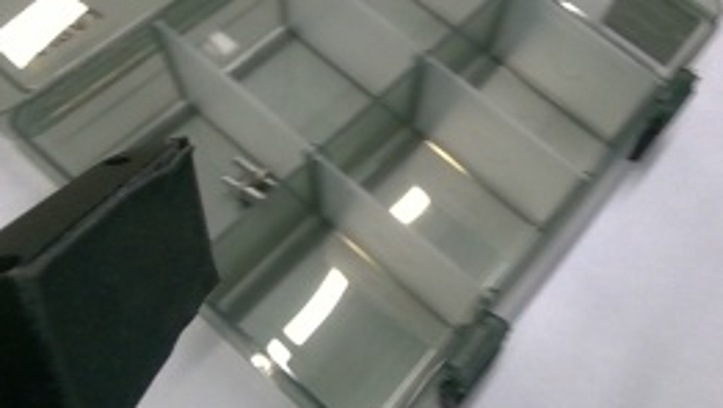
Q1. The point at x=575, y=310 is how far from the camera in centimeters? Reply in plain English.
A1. 19.5 cm.

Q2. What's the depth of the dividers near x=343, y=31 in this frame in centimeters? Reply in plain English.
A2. The dividers near x=343, y=31 sits about 21.0 cm away.

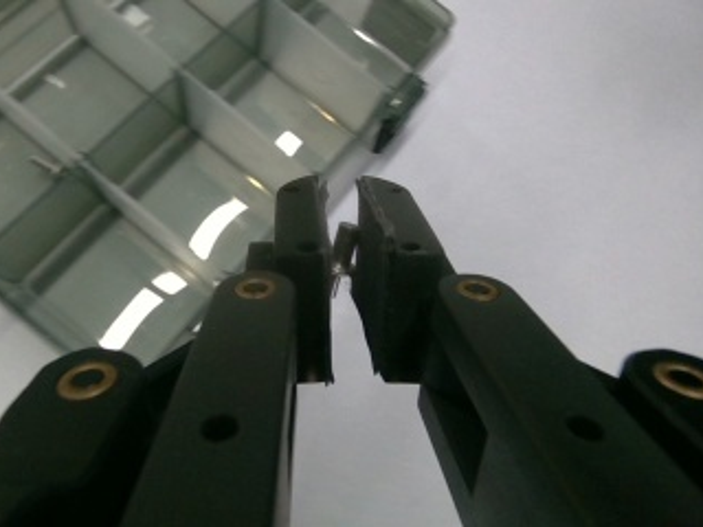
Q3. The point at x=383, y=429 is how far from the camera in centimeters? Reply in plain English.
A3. 19.8 cm.

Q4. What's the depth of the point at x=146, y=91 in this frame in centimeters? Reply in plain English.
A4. The point at x=146, y=91 sits about 20.0 cm away.

